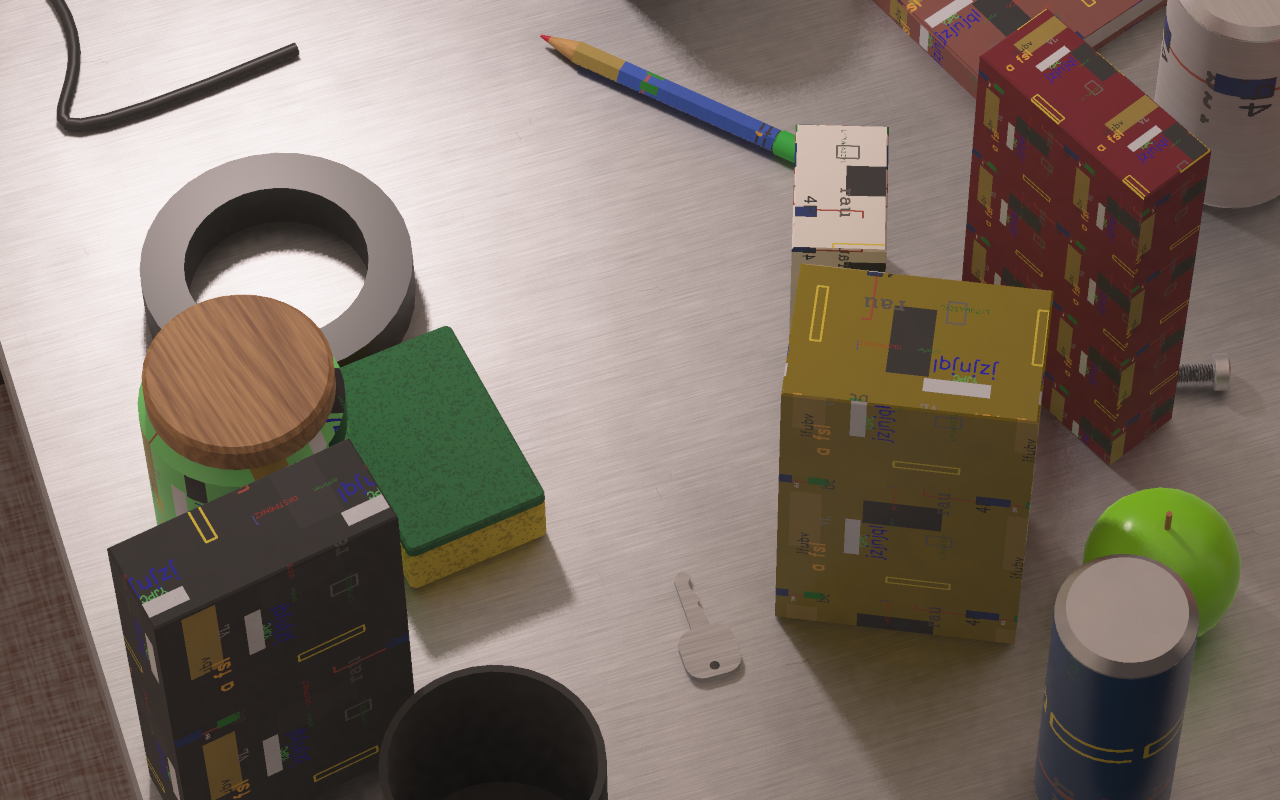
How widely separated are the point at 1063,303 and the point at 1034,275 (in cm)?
1.7

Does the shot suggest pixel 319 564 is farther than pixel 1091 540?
No

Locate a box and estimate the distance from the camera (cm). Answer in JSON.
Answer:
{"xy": [268, 634], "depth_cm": 179.2}

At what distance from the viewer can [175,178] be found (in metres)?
2.069

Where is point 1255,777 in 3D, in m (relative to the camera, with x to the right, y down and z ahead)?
(0.239, 0.147, 1.905)

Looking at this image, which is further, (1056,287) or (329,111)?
(329,111)

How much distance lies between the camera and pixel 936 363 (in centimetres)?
182.1

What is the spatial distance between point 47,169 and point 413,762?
0.359 metres

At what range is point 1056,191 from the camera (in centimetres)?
188.3

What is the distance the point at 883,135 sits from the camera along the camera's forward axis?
6.454ft

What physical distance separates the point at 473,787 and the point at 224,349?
0.195m

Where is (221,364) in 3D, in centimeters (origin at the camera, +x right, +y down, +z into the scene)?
(-16.1, -1.4, 188.8)

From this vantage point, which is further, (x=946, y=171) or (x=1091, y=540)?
(x=946, y=171)

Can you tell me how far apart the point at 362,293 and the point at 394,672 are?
208 mm

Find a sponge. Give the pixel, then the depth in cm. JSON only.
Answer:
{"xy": [441, 456], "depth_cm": 195.4}

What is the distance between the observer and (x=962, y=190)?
81.18 inches

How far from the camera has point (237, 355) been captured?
1.891 meters

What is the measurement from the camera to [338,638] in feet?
5.970

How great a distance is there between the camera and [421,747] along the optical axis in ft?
6.085
